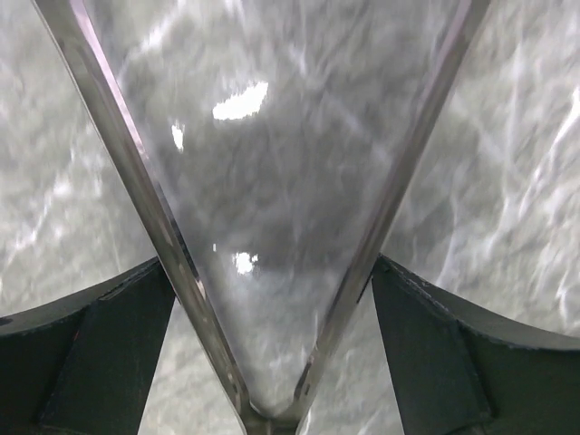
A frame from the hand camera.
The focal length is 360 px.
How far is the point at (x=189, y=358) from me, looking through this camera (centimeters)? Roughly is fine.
I'd say 17 cm.
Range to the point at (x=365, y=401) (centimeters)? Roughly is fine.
It's roughly 18 cm from the lens.
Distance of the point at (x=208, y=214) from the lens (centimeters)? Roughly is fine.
15 cm from the camera.
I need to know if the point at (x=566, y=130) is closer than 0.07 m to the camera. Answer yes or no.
No
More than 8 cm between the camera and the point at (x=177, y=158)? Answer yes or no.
Yes
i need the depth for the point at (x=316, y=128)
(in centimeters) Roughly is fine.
13 cm from the camera.
